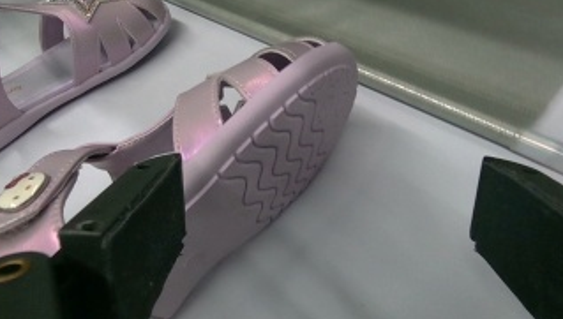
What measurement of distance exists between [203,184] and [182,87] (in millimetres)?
140

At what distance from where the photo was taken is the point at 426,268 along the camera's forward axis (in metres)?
0.147

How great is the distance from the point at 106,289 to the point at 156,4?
25.1cm

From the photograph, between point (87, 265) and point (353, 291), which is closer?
point (87, 265)

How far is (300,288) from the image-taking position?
0.152 m

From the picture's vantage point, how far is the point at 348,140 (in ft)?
0.630

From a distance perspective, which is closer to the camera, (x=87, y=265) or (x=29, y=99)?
(x=87, y=265)

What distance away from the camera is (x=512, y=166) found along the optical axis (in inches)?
3.44

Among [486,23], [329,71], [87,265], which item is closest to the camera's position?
[87,265]

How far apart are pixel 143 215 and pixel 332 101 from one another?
0.097m

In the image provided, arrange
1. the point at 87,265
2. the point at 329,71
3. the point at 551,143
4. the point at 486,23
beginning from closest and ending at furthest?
the point at 87,265, the point at 329,71, the point at 551,143, the point at 486,23

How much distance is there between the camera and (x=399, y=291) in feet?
0.471

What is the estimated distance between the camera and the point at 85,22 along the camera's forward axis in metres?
0.243

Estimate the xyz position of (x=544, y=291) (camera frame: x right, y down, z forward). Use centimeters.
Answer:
(5.1, 2.6, 7.3)

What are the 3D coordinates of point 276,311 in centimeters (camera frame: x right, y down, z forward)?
(-0.2, 5.8, 14.9)

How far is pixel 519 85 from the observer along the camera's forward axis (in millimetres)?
191

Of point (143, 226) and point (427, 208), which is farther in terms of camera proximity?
point (427, 208)

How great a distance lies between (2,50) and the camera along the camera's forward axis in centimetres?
32.0

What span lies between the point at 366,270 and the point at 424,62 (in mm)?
126

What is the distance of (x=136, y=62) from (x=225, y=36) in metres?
0.064

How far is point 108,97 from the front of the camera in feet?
0.826

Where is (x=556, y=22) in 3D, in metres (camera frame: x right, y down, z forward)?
(0.160, -0.080, 0.214)
